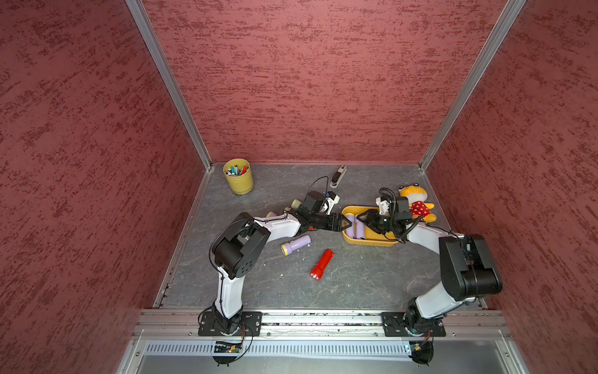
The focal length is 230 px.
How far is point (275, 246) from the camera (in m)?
0.934
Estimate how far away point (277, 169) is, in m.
1.211
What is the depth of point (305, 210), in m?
0.764
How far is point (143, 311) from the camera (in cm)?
78.0
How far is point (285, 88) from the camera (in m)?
0.930
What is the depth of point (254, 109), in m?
1.005
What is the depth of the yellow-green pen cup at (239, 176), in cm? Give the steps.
Endpoints: (228, 182), (250, 170)
Physical size: about 11.0 cm
Size in the image = sqrt((250 - 228)^2 + (182 - 170)^2) = 25 px
Depth = focal length * physical size / size in the image = 230 * 11.0 / 25 = 101.2 cm
